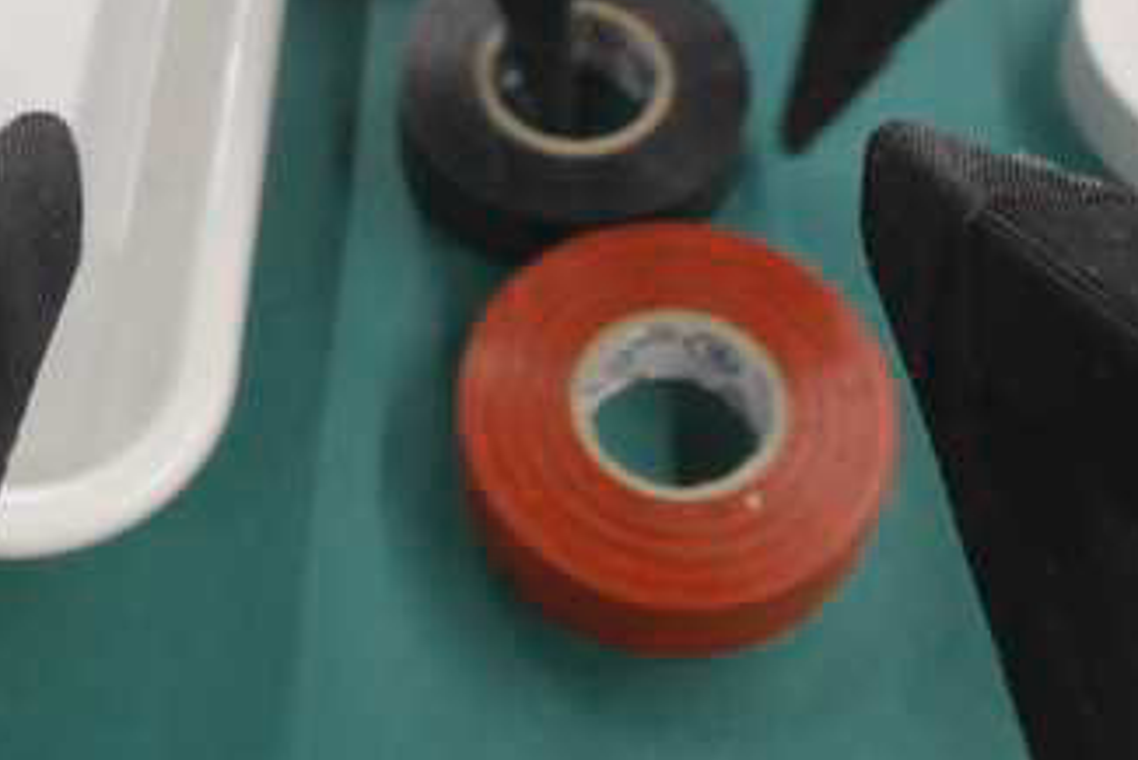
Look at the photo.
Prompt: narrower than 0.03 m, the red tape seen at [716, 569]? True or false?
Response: False

